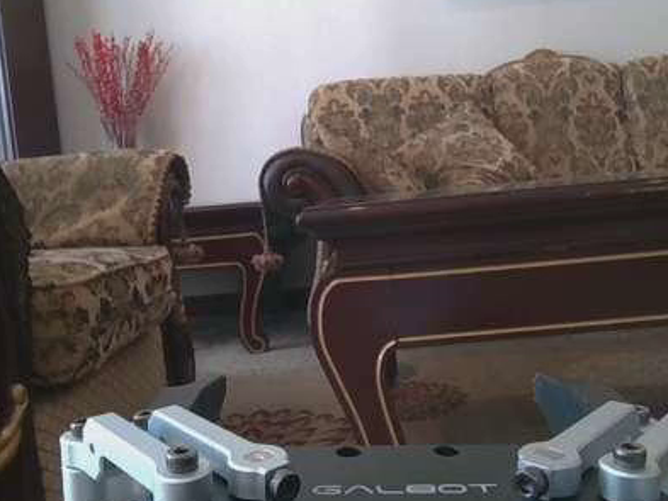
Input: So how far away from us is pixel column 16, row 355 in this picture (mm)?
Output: About 890 mm
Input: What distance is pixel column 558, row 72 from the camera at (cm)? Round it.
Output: About 268 cm
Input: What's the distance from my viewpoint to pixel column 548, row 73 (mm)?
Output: About 2679 mm
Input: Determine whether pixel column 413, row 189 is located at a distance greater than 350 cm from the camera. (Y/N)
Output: N
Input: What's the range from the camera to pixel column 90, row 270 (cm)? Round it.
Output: About 109 cm
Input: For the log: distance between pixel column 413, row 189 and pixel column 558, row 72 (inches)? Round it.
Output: About 36 in
